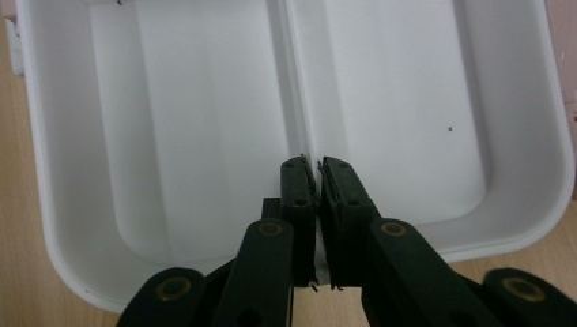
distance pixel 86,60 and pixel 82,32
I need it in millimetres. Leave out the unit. 9
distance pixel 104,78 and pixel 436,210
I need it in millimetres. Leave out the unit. 119
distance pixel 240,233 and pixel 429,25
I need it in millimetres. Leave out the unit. 96
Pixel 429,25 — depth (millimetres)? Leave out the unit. 102
